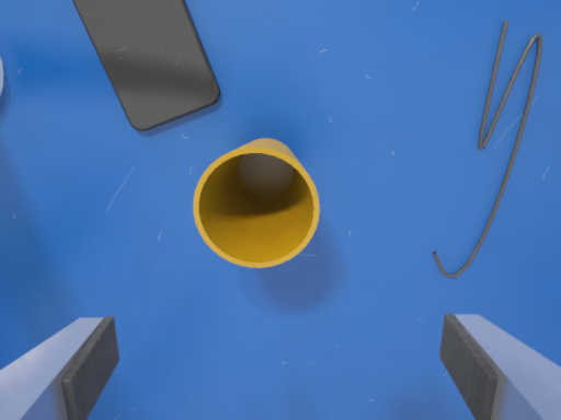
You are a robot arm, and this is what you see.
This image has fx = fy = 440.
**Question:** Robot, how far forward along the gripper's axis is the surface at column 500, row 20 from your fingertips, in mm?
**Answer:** 209

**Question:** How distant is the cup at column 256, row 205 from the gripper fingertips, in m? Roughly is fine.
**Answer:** 0.19

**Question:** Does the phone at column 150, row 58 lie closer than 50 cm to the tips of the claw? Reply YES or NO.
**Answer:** YES

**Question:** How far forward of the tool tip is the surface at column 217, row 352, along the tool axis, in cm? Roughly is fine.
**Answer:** 21

